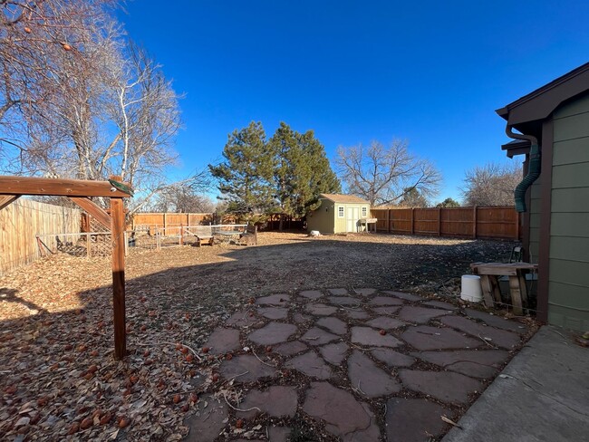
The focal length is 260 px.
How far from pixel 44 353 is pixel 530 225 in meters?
6.41

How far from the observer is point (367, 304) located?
3654 millimetres

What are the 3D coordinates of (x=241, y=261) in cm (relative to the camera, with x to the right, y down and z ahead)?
(-148, 112, 736)

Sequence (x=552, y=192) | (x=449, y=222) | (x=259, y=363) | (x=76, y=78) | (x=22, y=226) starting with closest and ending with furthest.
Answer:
(x=259, y=363) < (x=552, y=192) < (x=76, y=78) < (x=22, y=226) < (x=449, y=222)

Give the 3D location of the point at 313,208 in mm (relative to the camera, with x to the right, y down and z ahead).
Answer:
(1333, -878, 18953)

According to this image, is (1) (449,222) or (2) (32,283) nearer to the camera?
(2) (32,283)

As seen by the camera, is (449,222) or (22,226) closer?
(22,226)

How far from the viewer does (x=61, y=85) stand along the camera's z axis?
3.94 meters

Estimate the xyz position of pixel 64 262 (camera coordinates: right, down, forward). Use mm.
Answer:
(-6142, 1102, 7062)

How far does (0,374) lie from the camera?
2.23m

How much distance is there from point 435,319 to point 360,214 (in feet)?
54.1

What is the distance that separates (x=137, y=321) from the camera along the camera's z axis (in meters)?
3.22

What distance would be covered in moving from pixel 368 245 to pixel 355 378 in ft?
31.3

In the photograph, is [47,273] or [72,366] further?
[47,273]

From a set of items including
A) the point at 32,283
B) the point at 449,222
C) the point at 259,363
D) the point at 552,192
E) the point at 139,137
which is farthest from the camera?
the point at 449,222

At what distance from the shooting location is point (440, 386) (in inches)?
75.0

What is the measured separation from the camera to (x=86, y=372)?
2.21 metres

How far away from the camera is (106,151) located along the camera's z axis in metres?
10.6

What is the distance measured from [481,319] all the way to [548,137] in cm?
220

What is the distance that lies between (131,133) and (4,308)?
29.7 ft

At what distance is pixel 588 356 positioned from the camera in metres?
2.27

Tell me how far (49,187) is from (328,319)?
9.74 feet

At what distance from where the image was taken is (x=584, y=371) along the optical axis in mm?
2047
